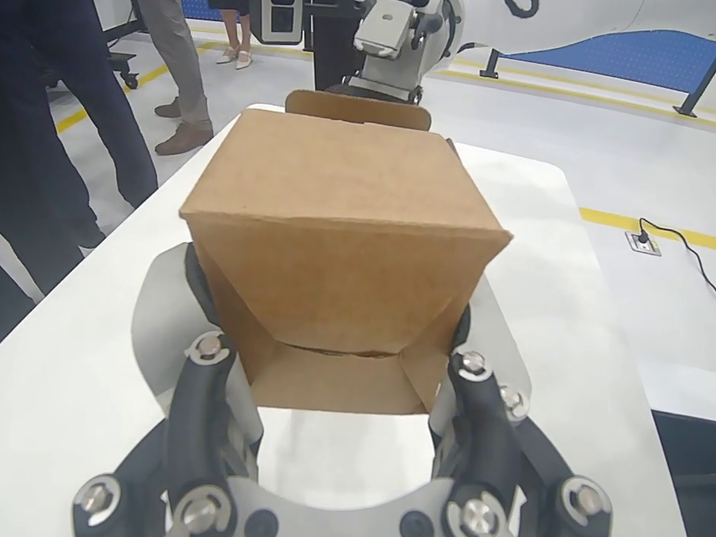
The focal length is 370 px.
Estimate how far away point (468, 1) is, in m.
0.285
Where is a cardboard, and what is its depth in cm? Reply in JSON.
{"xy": [346, 245], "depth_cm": 8.6}
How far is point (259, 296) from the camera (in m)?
0.097
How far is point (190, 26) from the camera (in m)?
2.996
